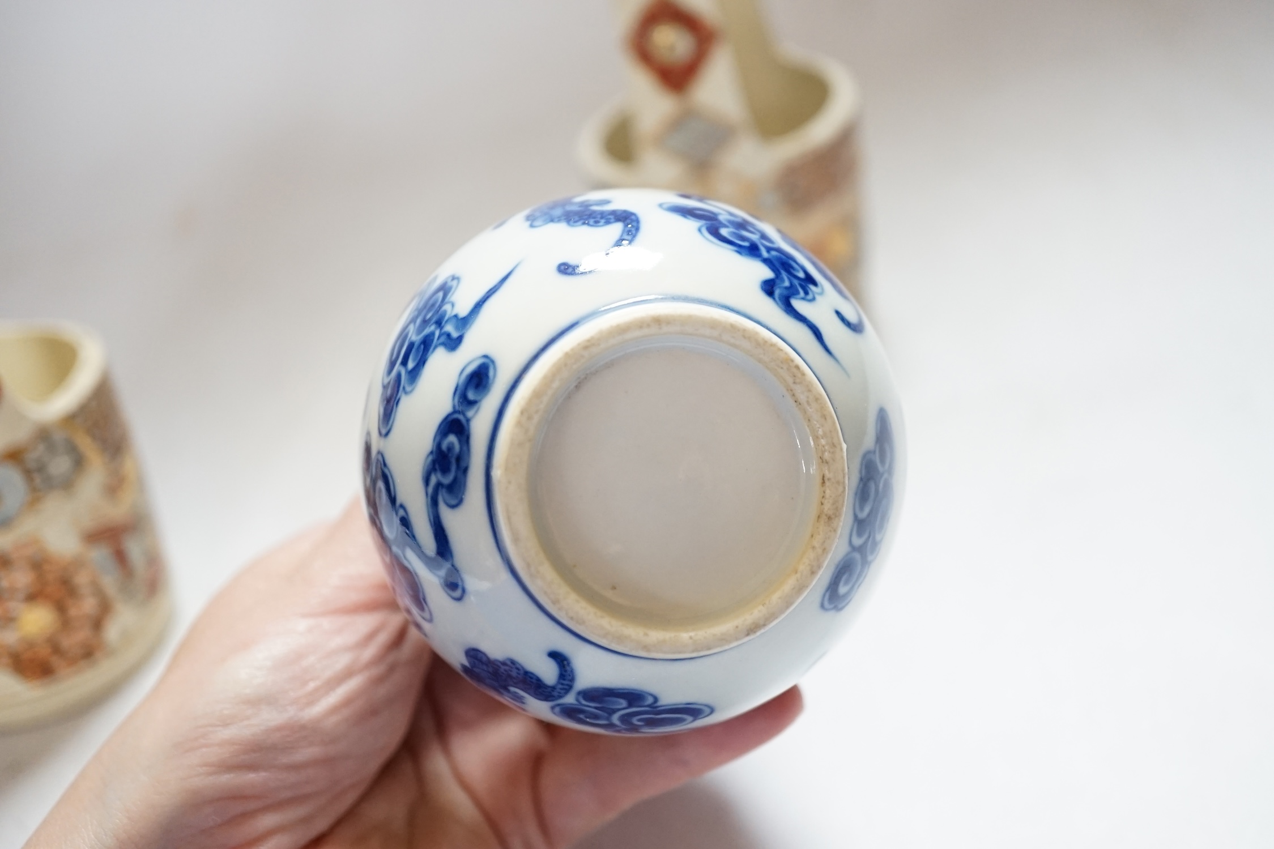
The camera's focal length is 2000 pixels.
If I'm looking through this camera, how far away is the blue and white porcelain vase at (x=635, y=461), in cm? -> 40.8
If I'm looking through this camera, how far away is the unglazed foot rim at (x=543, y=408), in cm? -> 39.9
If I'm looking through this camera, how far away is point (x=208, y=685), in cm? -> 49.0
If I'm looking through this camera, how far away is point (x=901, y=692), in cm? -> 56.6
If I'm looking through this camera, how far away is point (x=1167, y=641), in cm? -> 56.4
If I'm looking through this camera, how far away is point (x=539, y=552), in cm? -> 40.2
